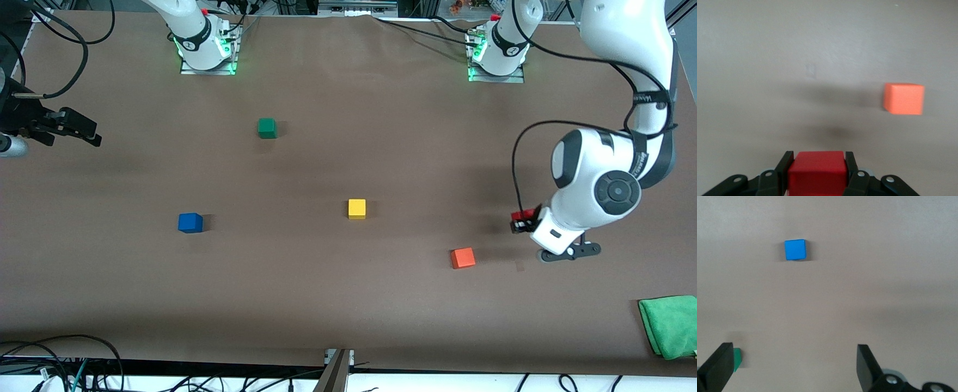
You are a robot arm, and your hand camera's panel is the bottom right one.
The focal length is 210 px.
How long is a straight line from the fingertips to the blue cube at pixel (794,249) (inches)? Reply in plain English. From the fingertips, the distance to the blue cube at pixel (794,249) comes to 15.0 inches.
